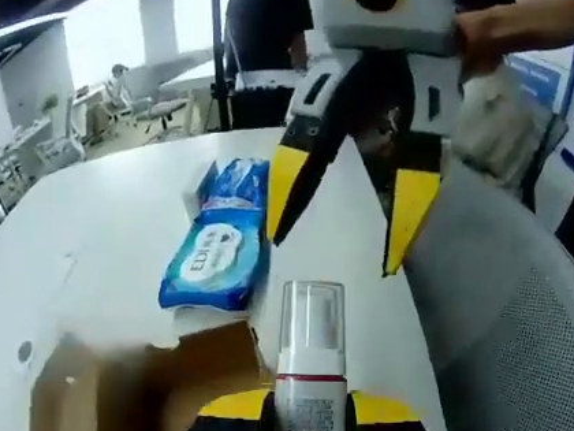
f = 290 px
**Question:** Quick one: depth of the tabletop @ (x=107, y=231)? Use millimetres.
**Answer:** ~486 mm

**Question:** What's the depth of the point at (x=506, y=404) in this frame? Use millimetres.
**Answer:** ~176 mm

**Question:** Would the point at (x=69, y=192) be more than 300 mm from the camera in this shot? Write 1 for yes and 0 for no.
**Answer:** 1

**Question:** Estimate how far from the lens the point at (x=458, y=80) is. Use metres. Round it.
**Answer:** ~0.12 m

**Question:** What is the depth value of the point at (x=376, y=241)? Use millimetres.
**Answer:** ~412 mm

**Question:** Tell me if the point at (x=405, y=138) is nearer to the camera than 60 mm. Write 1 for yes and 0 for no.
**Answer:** 0

